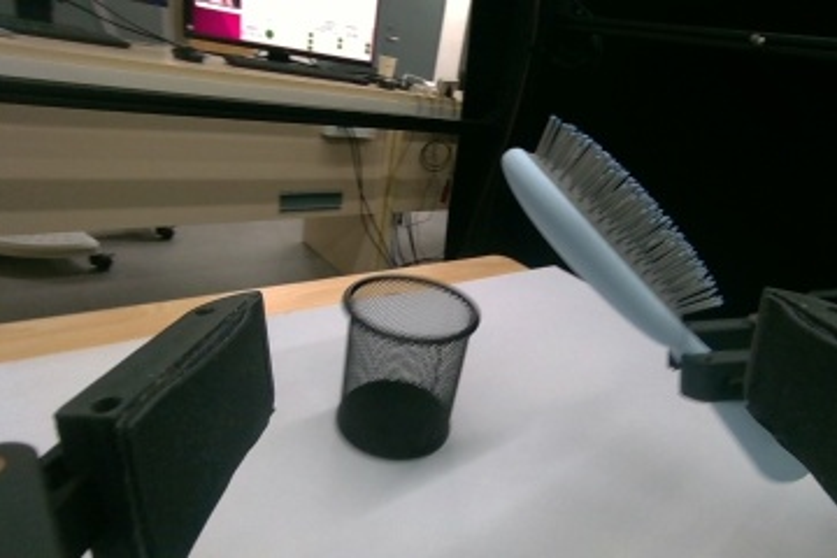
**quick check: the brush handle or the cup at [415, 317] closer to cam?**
The brush handle

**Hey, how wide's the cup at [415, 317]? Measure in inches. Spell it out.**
Three inches

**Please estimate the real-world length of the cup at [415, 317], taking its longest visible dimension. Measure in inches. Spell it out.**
Five inches

